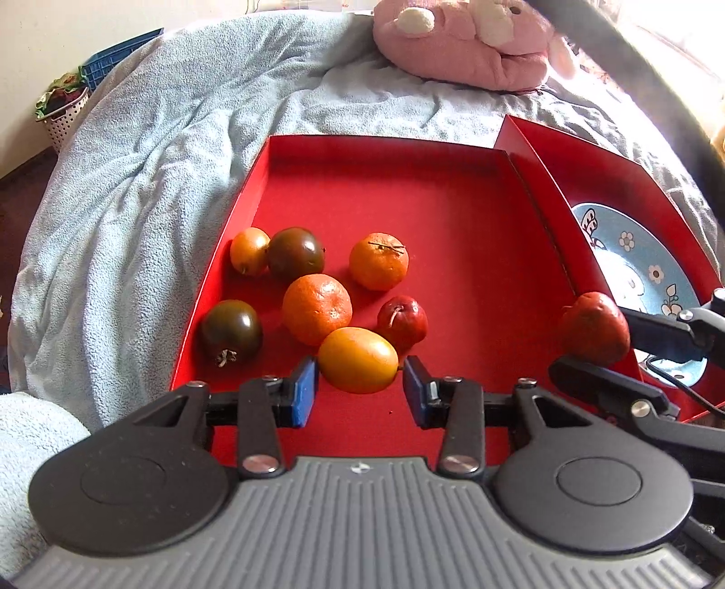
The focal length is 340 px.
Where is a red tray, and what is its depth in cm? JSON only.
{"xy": [487, 225], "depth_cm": 28.6}
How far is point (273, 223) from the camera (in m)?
0.278
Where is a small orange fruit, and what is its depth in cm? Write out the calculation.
Location: (316, 303)
Endpoints: (286, 326), (344, 287)
Size in pixels = sqrt((344 - 286)**2 + (326 - 287)**2) = 70 px
Actual size ~ 4.1 cm
Distance = focal length * actual size / size in pixels = 340 * 4.1 / 70 = 19.9 cm
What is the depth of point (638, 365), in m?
0.142
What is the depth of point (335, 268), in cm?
25.0
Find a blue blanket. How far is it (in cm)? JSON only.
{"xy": [147, 178], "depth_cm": 33.3}
